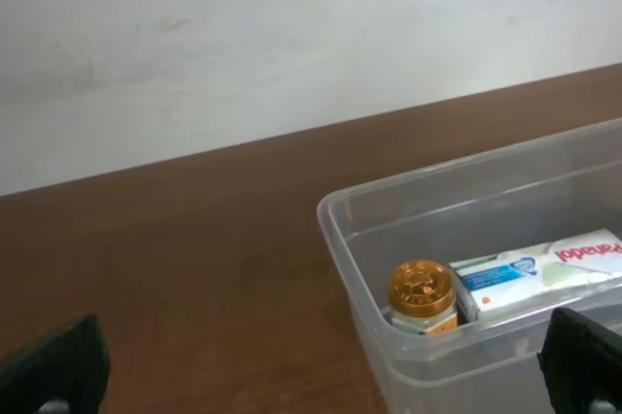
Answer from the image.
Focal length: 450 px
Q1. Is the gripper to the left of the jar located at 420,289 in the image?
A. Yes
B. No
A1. A.

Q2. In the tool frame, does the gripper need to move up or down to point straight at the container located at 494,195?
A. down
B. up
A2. A.

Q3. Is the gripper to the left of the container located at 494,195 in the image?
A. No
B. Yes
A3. B.

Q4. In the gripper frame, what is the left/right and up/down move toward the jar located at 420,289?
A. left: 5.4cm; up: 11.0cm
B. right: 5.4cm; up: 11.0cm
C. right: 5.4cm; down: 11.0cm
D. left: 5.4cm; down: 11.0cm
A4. C.

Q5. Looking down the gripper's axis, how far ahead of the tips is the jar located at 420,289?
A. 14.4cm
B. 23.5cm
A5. A.

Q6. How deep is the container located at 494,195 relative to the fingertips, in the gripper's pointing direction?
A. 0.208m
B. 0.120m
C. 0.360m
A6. A.

